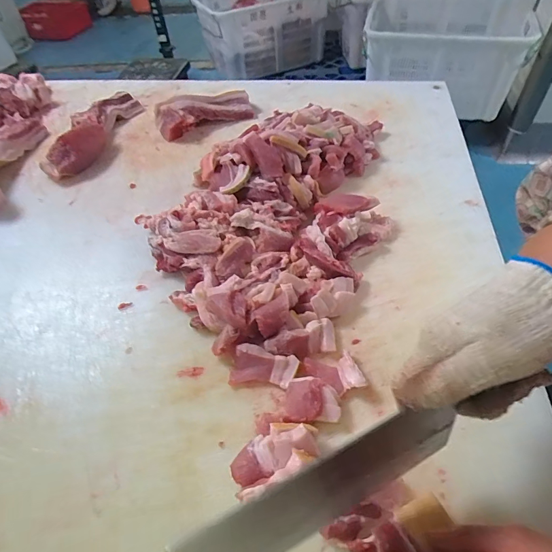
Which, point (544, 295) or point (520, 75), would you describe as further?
point (520, 75)

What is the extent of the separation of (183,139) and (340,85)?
1.239 feet

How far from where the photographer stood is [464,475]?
0.357 meters

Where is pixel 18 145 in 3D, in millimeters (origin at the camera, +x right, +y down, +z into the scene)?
(-517, -262, 773)

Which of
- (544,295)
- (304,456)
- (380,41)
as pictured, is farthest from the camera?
(380,41)

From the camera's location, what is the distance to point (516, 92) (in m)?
1.646

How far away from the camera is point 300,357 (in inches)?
17.23

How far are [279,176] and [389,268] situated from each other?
0.211m

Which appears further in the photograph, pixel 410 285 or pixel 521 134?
pixel 521 134

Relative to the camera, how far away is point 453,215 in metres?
0.590

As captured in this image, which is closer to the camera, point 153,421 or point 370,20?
point 153,421

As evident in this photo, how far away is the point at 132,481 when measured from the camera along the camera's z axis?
1.223ft

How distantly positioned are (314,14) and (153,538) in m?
2.423

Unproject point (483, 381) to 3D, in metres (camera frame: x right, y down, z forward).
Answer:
(0.130, 0.066, 0.242)

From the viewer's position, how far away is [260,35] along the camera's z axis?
207.4 cm

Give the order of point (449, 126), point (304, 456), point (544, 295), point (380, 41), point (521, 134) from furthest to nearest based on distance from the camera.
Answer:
point (521, 134), point (380, 41), point (449, 126), point (304, 456), point (544, 295)

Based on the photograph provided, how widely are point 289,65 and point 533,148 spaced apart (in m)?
1.371

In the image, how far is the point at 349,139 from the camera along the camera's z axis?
0.654 metres

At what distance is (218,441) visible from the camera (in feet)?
1.285

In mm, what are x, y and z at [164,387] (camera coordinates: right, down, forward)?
(-125, 125, 431)

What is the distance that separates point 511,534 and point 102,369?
0.419 m

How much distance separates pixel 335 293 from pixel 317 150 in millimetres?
270

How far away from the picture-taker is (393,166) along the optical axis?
68.0 centimetres
